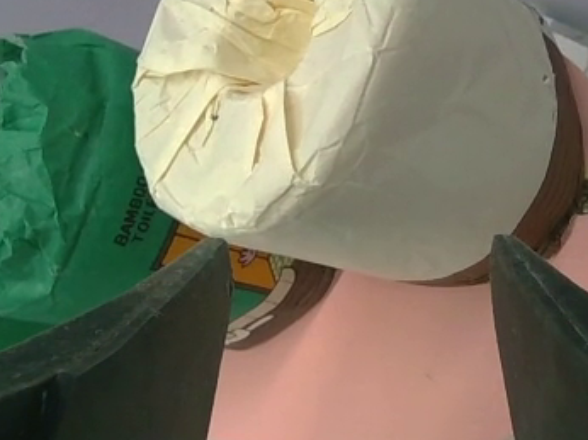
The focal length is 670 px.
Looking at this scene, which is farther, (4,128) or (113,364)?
(4,128)

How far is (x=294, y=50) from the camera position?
7.06 inches

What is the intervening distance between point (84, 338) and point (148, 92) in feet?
0.401

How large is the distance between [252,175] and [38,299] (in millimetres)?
104

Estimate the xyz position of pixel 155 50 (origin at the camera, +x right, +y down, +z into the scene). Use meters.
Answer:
(-0.041, -0.051, 0.203)

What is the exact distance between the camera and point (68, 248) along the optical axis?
8.53 inches

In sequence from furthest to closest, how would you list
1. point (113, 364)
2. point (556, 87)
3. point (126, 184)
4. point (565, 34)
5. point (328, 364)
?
point (565, 34), point (328, 364), point (126, 184), point (556, 87), point (113, 364)

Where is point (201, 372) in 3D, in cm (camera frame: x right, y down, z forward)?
(-1.6, 2.7, 12.4)

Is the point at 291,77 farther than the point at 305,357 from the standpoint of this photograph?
No

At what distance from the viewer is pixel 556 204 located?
213 mm

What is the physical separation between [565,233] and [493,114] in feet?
0.233

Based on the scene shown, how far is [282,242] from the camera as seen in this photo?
0.571ft

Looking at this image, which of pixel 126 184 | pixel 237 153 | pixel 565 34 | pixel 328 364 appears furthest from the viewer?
pixel 565 34

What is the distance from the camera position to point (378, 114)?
0.497 feet

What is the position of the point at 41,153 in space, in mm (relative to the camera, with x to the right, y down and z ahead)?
(-74, -20, 208)

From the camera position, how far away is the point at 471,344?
23.9cm

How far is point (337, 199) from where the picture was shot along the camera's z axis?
16.0 cm

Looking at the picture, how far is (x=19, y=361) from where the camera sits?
0.294ft

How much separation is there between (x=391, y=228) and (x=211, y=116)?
0.057 meters

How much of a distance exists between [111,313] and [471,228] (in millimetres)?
119

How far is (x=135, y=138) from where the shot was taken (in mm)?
222

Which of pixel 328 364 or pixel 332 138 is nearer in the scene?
pixel 332 138

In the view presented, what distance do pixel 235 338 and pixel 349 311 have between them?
50 mm
